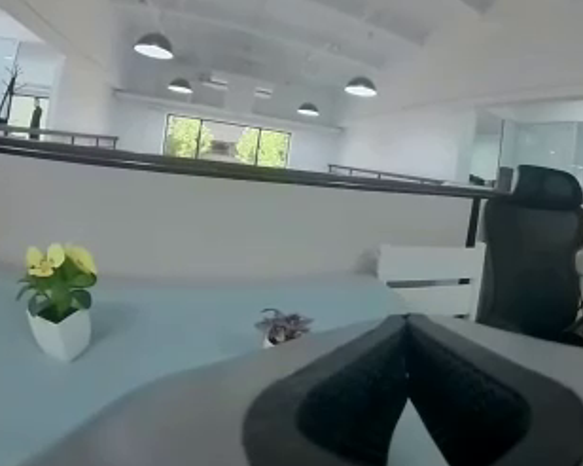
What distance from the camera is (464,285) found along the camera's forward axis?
822 mm

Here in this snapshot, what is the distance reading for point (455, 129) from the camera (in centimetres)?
355.9

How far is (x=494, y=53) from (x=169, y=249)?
4136 mm

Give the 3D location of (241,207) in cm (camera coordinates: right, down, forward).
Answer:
(-11.9, -5.8, 70.5)

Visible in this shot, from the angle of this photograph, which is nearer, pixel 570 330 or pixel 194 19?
pixel 570 330

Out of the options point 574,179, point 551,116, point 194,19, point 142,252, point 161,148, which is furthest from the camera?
point 161,148

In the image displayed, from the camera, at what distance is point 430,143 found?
13.355ft

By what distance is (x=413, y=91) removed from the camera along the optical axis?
4.098 metres

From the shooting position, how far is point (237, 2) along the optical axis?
3790mm

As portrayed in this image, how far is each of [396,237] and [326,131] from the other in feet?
16.389

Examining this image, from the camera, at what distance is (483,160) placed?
13.124 ft

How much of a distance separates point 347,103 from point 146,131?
4.027 m

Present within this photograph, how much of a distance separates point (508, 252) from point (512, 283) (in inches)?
4.68

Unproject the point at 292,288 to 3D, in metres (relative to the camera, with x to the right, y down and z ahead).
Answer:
(0.000, 0.132, 0.708)

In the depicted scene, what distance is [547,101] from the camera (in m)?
2.131

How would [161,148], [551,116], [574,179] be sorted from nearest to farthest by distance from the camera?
[574,179] → [551,116] → [161,148]

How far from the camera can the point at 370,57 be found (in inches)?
182.45

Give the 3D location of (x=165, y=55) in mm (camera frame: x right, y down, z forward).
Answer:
(-1809, -2167, 3429)

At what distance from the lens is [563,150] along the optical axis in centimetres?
304.8

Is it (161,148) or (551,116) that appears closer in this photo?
(551,116)

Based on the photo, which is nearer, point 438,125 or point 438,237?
point 438,237

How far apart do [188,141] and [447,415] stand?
613.5 centimetres

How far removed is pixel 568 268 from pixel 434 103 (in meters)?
3.778
